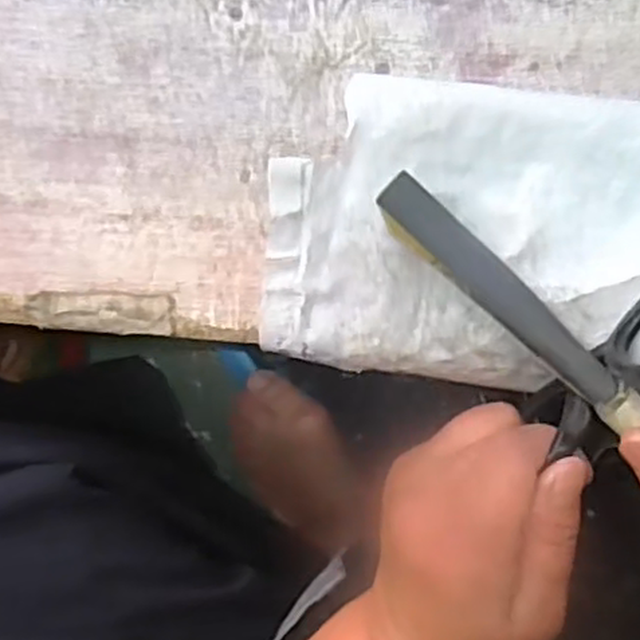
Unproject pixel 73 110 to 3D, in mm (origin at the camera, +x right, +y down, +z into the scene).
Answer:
(-93, -80, 313)

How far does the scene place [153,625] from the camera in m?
0.327

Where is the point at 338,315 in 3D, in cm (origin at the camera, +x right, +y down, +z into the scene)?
(0.7, -0.2, 29.4)

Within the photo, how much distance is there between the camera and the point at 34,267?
31.8 cm

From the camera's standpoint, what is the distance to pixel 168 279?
30.8 cm

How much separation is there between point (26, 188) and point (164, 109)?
0.200 feet

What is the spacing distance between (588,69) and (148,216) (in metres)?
0.170

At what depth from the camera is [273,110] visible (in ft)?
0.987

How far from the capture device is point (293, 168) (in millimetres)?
275

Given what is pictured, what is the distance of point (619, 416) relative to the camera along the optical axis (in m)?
0.264

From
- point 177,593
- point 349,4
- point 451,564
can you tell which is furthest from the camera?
point 177,593

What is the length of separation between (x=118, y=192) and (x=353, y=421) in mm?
345

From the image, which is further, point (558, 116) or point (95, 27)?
point (95, 27)

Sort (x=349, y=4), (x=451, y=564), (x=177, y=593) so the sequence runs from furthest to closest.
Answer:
(x=177, y=593) → (x=349, y=4) → (x=451, y=564)

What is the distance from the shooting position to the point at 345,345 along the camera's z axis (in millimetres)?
298

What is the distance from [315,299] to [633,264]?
113 mm

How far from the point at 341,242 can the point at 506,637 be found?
143mm

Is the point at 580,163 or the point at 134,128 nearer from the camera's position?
the point at 580,163

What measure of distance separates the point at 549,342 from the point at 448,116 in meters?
0.084

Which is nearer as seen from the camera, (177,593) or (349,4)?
(349,4)

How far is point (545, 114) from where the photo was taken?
0.891ft

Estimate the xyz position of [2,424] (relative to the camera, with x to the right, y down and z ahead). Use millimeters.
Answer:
(-148, 49, 392)

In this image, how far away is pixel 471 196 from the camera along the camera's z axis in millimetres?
285
